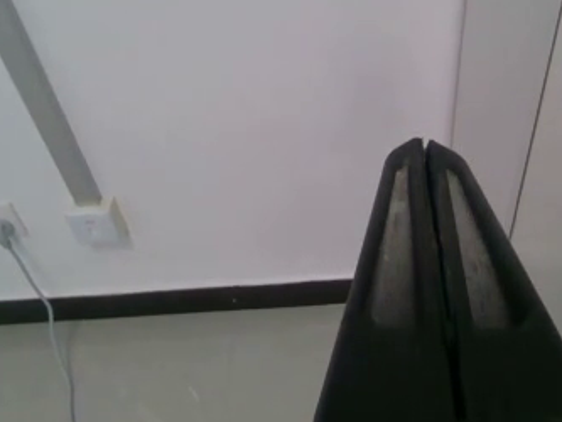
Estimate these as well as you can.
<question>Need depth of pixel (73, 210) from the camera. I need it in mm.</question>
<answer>Maybe 765 millimetres.</answer>
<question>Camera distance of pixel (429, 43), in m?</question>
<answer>About 0.591 metres from the camera.</answer>
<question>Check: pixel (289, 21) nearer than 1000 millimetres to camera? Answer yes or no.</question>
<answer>yes</answer>
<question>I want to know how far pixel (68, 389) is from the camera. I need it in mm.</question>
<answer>879 millimetres, roughly.</answer>
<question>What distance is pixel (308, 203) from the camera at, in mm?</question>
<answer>Pixel (308, 203) sits about 763 millimetres away.</answer>
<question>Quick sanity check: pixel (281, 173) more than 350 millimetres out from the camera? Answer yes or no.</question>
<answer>yes</answer>
